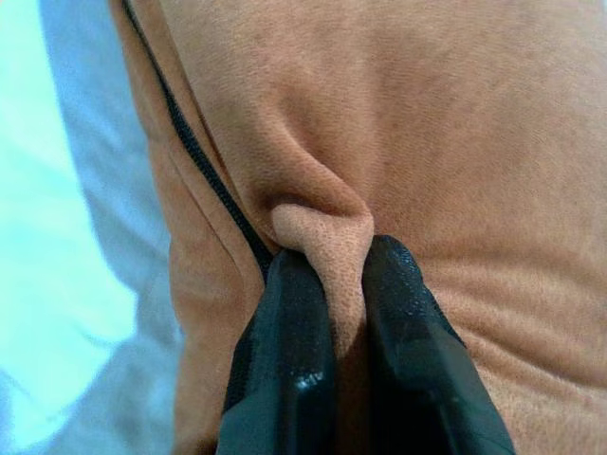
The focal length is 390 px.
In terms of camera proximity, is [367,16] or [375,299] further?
[367,16]

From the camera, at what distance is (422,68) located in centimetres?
9.6

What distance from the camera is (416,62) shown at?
9.6 cm

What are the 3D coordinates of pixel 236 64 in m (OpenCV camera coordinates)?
(-0.015, -0.034, 0.081)

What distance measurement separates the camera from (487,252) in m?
0.101

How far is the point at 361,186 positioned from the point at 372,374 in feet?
0.149

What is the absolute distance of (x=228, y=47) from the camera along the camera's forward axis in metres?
0.081

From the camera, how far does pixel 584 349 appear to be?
10.7 centimetres

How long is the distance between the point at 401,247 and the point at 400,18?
0.057m

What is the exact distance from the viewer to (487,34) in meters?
0.099

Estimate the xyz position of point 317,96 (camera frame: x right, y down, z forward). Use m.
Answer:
(0.002, -0.029, 0.086)

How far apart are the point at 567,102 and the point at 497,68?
0.023 meters

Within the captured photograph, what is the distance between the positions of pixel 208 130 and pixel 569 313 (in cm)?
11.1

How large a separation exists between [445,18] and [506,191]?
0.047 metres

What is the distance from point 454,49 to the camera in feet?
0.321

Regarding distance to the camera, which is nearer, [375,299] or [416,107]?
[375,299]

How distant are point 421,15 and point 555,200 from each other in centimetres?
6.2

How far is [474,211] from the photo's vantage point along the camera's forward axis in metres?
0.100

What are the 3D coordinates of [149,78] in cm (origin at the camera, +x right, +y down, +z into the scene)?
(-4.6, -4.4, 11.1)

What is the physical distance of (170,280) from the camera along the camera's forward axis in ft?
0.402
